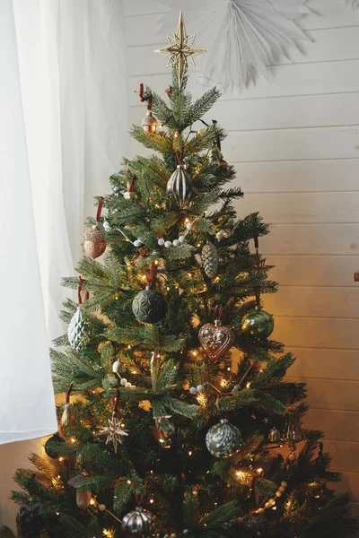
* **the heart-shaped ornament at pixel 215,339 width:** 8 cm
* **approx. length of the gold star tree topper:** 18 cm
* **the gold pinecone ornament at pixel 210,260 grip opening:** 4 cm
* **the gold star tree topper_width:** 12 cm
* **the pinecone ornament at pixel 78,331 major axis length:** 10 cm
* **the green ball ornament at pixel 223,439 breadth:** 8 cm
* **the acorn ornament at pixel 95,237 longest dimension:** 15 cm
